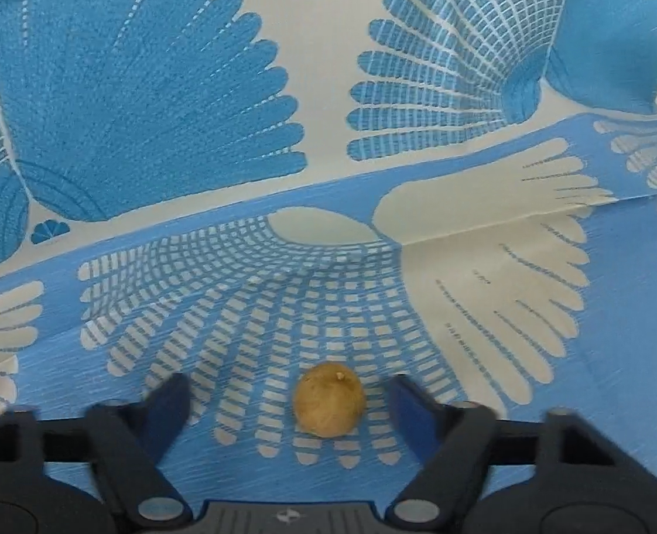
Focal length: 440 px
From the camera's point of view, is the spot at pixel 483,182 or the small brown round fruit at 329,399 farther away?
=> The spot at pixel 483,182.
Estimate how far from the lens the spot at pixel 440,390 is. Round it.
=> 15 cm.
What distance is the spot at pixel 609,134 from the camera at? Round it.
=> 21 cm.
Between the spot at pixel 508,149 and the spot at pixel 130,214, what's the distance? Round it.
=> 19 cm.
